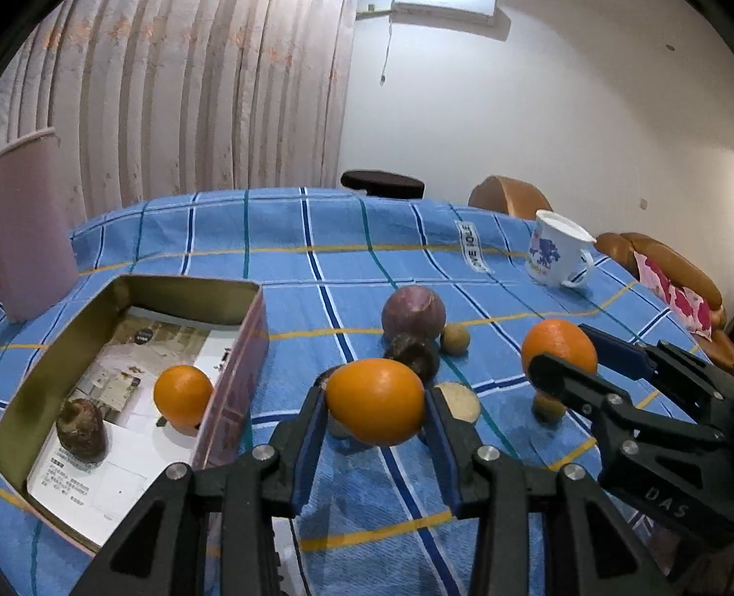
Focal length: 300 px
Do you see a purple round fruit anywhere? Yes
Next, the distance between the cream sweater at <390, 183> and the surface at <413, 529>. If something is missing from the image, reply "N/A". N/A
